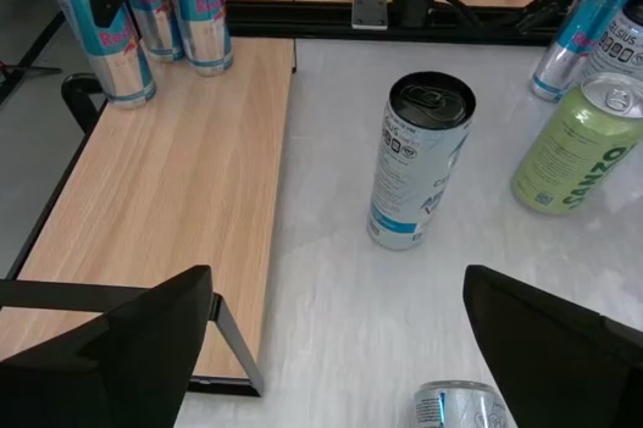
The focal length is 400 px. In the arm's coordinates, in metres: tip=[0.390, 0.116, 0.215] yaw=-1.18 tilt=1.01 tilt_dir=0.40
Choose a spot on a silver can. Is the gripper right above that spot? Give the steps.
Silver can: at (455, 404)
Going straight down, the gripper lands at: (320, 425)
Gap right in the image ≈ 0.082 m
Gap up in the image ≈ 0.002 m
Image right, in the arm's axes = (cos(yaw), sin(yaw)) = (cos(-1.18), sin(-1.18)) = (0.381, -0.925)
Image up, in the arm's axes = (-sin(yaw), cos(yaw)) = (0.925, 0.381)
Move = gap right × image right + gap up × image up = 0.082 × (0.381, -0.925) + 0.002 × (0.925, 0.381) = (0.033, -0.075) m
Goal = tip + move = (0.390, 0.116) + (0.033, -0.075) = (0.423, 0.041) m
Length of the move = √(0.033² + (-0.075)²) = 0.082 m
Lined up (within 0.02 m)? 0.082 ≥ 0.02, so no
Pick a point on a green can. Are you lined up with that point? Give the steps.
Green can: at (602, 121)
Going straight down, the gripper lands at: (320, 425)
Gap right in the image ≈ 0.218 m
Gap up in the image ≈ 0.183 m
Image right, in the arm's axes = (cos(yaw), sin(yaw)) = (cos(-1.18), sin(-1.18)) = (0.381, -0.925)
Image up, in the arm's axes = (-sin(yaw), cos(yaw)) = (0.925, 0.381)
Move = gap right × image right + gap up × image up = 0.218 × (0.381, -0.925) + 0.183 × (0.925, 0.381) = (0.252, -0.132) m
Goal = tip + move = (0.390, 0.116) + (0.252, -0.132) = (0.642, -0.016) m
Length of the move = √(0.252² + (-0.132)²) = 0.284 m
Lined up (within 0.02 m)? 0.284 ≥ 0.02, so no
